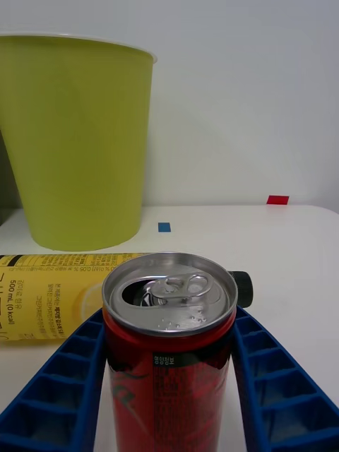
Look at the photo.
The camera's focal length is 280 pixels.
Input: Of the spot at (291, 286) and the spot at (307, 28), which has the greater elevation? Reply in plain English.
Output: It's the spot at (307, 28).
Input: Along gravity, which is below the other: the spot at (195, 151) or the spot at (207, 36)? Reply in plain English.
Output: The spot at (195, 151) is lower.
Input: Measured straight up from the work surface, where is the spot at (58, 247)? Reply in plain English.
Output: Its height is 0.000 metres.
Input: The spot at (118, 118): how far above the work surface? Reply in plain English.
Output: It's 0.159 metres up.
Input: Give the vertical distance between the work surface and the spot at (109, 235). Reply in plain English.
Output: Its height is 0.017 metres.
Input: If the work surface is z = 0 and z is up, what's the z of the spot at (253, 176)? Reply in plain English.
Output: Its height is 0.055 metres.
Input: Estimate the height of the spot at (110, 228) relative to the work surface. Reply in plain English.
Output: Its height is 0.026 metres.
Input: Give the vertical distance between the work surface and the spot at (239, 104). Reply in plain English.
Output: It's 0.183 metres up.
